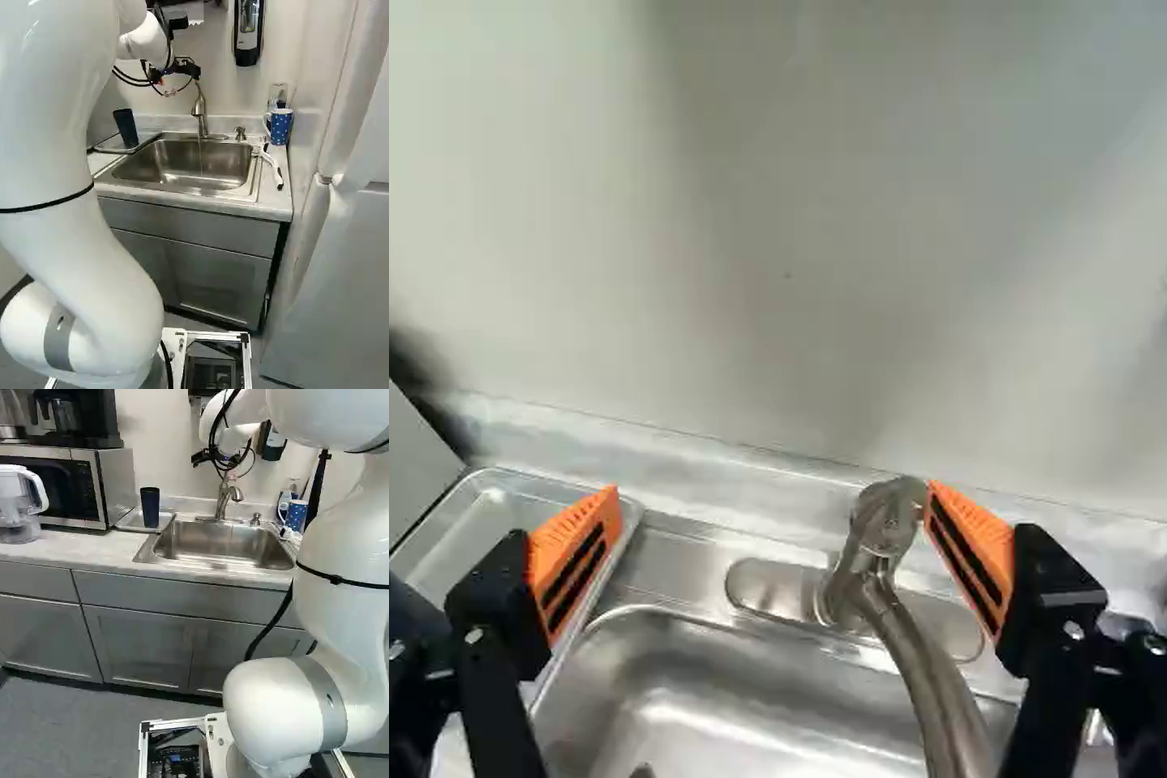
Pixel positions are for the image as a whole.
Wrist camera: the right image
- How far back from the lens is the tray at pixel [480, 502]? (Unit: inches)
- 18.6 in
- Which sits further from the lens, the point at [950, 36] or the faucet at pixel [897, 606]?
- the faucet at pixel [897, 606]
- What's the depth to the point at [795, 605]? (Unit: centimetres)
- 39.4 cm
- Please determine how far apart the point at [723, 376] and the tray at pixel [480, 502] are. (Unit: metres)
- 0.368 m
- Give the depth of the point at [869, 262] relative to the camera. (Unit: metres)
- 0.274 m
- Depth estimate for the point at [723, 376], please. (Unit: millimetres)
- 375 mm
